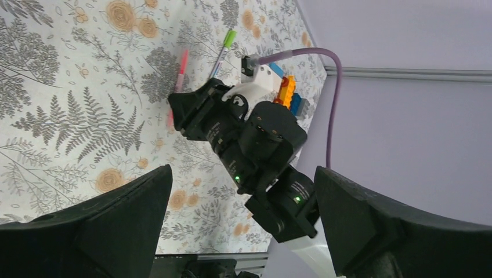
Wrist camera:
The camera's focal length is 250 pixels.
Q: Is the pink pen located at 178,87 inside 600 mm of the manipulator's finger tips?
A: Yes
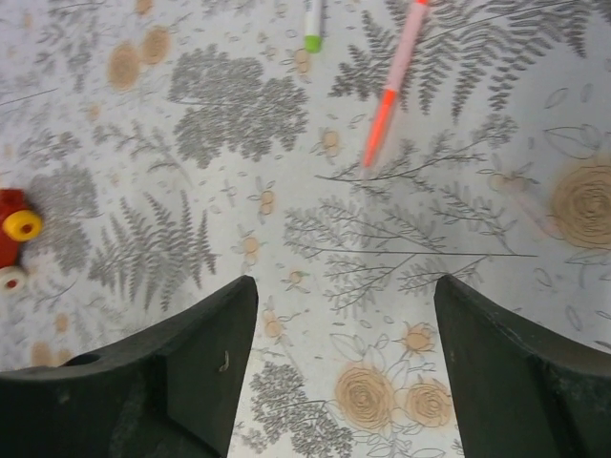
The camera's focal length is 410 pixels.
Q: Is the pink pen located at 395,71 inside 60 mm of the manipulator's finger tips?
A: No
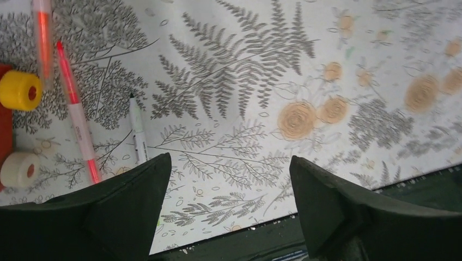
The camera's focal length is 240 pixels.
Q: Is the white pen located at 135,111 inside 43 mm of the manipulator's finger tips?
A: No
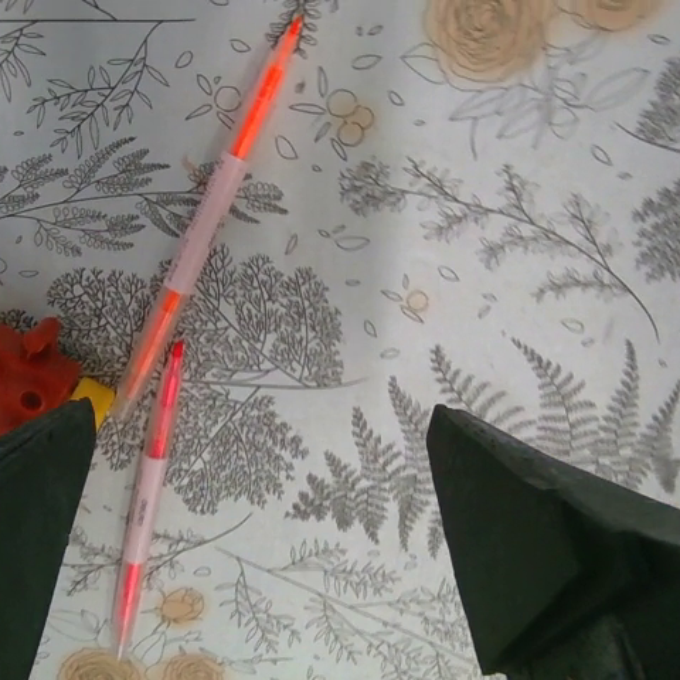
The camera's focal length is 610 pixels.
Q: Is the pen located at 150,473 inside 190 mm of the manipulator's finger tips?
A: Yes
